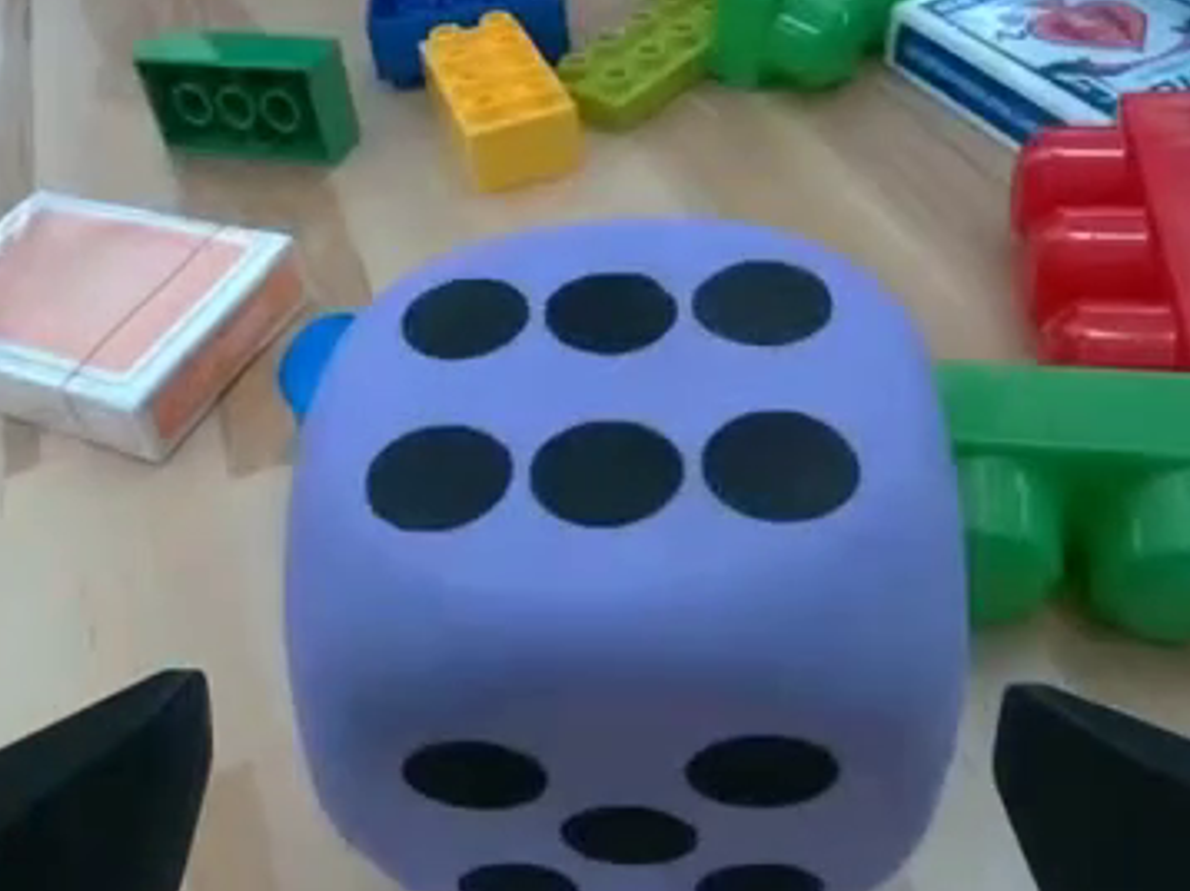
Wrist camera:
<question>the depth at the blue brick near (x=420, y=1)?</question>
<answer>34.7 cm</answer>
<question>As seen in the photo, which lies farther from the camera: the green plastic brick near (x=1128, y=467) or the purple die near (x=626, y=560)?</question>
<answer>The green plastic brick</answer>
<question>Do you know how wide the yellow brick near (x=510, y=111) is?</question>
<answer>3.2 cm</answer>
